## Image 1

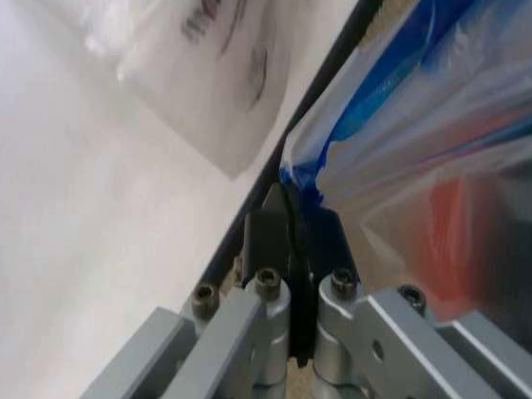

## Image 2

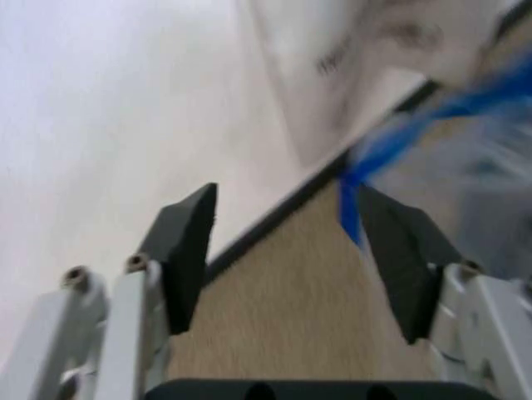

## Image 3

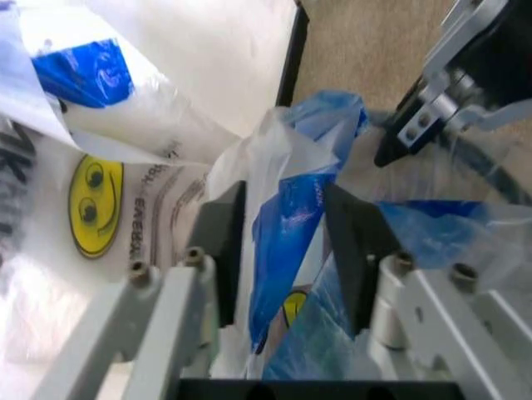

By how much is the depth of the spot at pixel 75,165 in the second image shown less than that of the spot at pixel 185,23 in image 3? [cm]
12.2 cm

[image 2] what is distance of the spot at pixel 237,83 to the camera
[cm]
35.5 cm

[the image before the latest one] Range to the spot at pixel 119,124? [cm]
31.2 cm

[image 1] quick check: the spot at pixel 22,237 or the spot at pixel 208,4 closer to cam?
the spot at pixel 208,4

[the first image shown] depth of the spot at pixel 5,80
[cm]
20.3 cm

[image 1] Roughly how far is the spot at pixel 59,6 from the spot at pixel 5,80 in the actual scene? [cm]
6.0 cm

